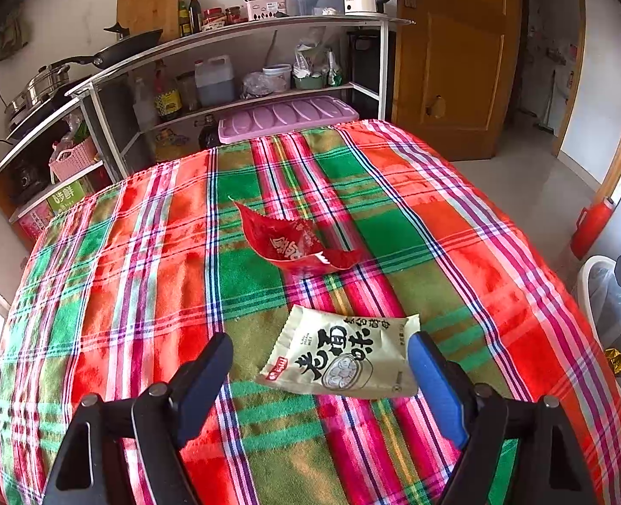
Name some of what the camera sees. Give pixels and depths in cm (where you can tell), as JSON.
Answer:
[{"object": "crumpled red wrapper", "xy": [295, 243], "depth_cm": 17.1}, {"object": "plaid tablecloth", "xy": [151, 269], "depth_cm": 18.6}, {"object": "bin", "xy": [616, 334]}, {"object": "cream snack packet", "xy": [345, 357], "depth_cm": 12.5}]

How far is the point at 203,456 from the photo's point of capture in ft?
0.319

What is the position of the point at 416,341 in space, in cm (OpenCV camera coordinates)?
(4.4, 3.7, 10.0)

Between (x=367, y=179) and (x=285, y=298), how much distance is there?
14.7cm

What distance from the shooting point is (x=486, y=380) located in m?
0.112

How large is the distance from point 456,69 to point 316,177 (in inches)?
46.63

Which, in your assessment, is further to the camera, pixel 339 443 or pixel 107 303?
pixel 107 303

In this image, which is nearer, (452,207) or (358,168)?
(452,207)

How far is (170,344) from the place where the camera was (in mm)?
143

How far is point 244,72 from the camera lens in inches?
38.69

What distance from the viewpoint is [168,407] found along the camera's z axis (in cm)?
6.1

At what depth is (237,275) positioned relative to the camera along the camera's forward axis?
17.6 centimetres

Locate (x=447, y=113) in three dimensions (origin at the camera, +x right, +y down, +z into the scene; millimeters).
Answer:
(656, -682, 1037)

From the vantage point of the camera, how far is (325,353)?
12.9 cm

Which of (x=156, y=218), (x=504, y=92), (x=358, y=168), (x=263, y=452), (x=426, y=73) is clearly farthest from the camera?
(x=504, y=92)

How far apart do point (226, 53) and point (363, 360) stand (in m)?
1.276

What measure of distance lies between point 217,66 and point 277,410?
45.28 inches

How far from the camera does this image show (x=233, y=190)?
9.67 inches
